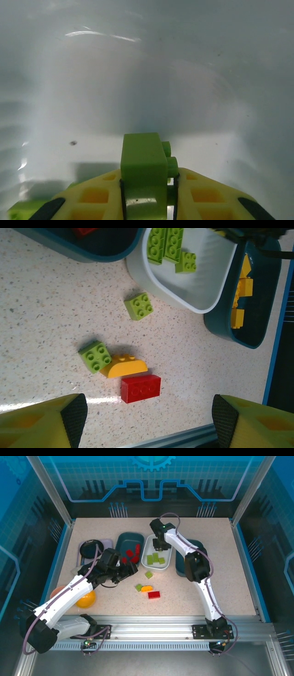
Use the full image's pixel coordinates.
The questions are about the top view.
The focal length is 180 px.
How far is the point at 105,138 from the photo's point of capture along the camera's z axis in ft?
0.382

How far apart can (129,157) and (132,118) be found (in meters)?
0.039

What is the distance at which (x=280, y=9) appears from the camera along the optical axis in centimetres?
10.6

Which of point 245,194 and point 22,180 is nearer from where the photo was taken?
point 245,194

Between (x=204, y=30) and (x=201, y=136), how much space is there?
0.066 m

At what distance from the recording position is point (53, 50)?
0.103 metres

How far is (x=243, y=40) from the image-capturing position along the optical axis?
109mm

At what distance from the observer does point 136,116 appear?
0.114 meters

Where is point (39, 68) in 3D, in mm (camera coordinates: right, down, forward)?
(-63, -25, 103)

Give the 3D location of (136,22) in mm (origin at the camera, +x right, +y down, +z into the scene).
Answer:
(-7, -52, 103)

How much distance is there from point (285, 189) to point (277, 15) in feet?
0.375

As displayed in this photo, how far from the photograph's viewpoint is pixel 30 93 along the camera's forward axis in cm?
10.6

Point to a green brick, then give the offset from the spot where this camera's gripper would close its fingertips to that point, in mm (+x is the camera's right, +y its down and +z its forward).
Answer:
(142, 156), offset (-4, -15, -14)

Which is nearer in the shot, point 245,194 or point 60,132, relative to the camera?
point 245,194

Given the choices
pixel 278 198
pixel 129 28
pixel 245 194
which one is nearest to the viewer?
pixel 245 194

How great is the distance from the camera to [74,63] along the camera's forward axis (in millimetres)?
107

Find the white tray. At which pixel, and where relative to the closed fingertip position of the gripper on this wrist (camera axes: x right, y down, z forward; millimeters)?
(138, 68), offset (-7, -60, 15)

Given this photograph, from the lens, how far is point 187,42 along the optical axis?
10.6 centimetres

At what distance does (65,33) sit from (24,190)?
10.8 centimetres
